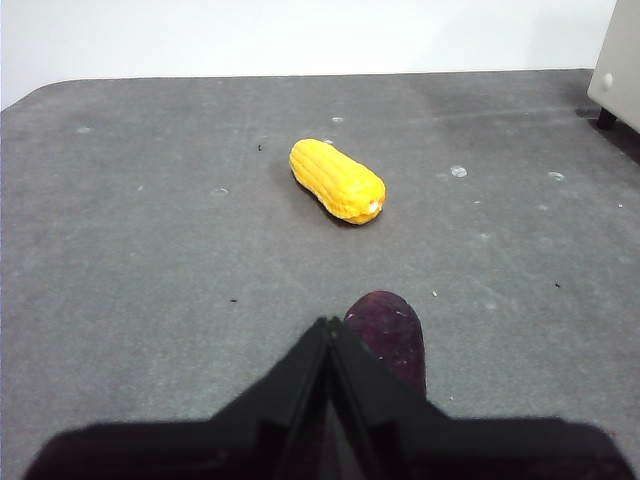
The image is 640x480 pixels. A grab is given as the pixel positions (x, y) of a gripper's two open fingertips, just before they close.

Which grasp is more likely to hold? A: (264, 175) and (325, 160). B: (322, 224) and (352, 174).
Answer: B

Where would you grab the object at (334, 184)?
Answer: [[306, 204], [391, 207]]

